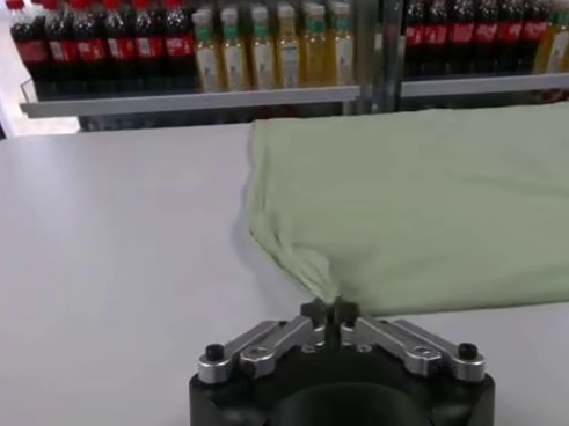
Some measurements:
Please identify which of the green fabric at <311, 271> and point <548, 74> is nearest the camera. The green fabric at <311, 271> is closer to the camera.
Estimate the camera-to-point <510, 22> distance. Roughly 101.6 cm from the viewpoint.
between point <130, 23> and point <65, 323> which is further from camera point <130, 23>
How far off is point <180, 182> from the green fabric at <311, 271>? Looks like 20.5 cm.
